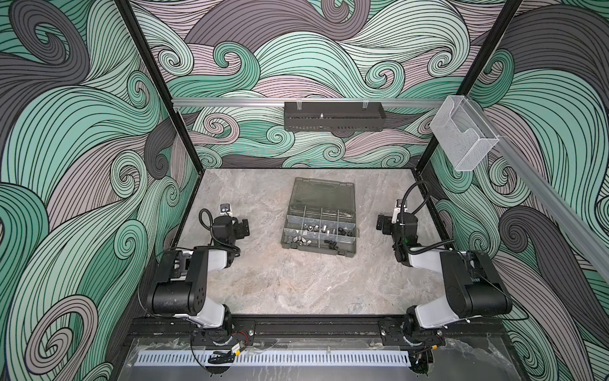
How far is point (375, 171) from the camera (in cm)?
122.9
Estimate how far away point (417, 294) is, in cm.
83.0
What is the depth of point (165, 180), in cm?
96.5
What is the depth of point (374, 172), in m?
1.224
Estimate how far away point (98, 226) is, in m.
0.647
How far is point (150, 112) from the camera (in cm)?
87.1
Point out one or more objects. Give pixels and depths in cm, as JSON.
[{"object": "black hex bolt", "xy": [332, 246], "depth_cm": 93.4}, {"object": "white slotted cable duct", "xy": [238, 357], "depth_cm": 71.2}]
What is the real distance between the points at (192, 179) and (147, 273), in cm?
49.7
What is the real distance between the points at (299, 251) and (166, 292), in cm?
55.3
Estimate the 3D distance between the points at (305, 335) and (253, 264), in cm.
31.5
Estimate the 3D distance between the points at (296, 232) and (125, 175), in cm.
64.0
